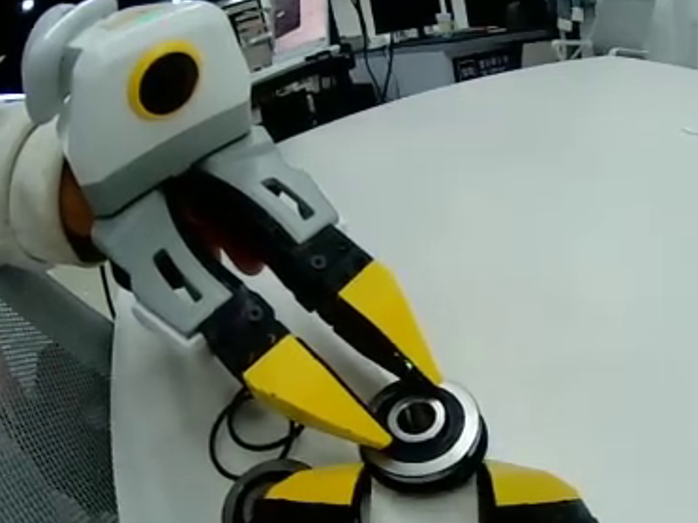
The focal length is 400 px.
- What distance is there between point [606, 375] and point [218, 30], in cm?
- Estimated: 19.4 cm.
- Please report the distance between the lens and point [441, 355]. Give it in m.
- It's roughly 0.166 m from the lens.
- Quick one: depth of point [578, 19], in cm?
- It's 175.0 cm away.
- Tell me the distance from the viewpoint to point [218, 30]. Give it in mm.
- Point [218, 30] sits about 117 mm away.
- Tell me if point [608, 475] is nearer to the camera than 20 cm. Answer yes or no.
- Yes
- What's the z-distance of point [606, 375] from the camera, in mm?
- Roughly 128 mm from the viewpoint.
